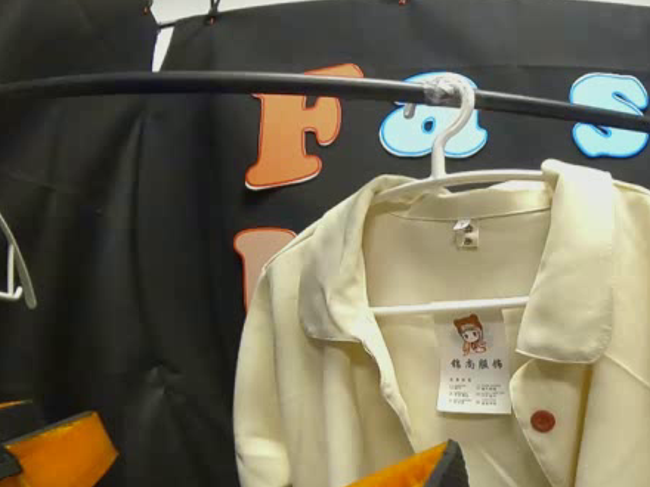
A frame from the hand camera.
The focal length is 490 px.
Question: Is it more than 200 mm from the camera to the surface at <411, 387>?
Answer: Yes.

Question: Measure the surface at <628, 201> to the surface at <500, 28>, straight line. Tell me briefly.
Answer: Somewhere around 1049 mm.

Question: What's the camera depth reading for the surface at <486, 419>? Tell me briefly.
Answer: 317 mm, roughly.

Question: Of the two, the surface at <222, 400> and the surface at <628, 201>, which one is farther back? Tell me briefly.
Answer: My answer is the surface at <222, 400>.

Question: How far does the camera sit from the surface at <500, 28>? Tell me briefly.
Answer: I'd estimate 1069 mm.

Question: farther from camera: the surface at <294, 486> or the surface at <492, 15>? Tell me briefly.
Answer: The farther one is the surface at <492, 15>.

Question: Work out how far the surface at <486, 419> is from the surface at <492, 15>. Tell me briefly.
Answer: The distance is about 1179 mm.

